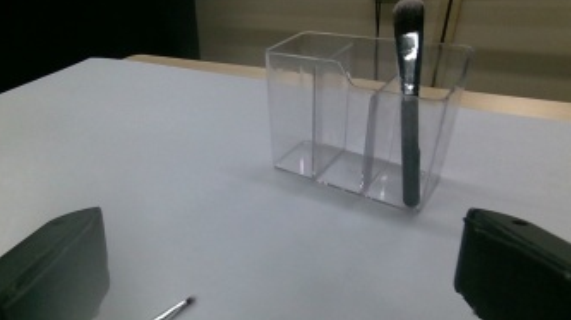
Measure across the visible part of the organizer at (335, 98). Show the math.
True span ~ 11.6 cm
Opposite edges: (356, 192), (370, 37)
Span in the image = sqrt((370 - 356)**2 + (192 - 37)**2) = 156 px
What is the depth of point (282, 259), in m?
0.239
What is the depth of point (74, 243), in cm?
7.5
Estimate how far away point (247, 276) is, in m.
0.231
